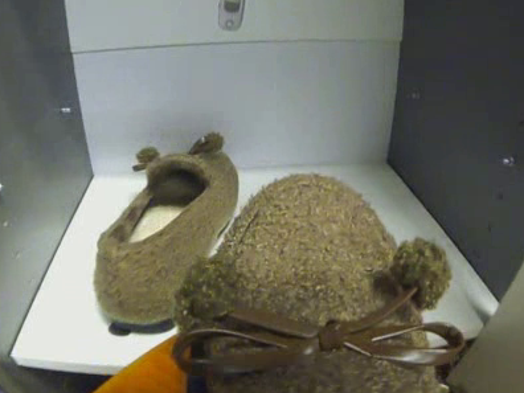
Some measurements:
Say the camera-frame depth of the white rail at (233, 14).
0.391 m

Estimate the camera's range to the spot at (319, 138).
0.483 m

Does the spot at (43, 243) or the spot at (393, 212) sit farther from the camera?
the spot at (393, 212)

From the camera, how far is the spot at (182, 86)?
0.433 m

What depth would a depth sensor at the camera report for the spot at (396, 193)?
0.444 m

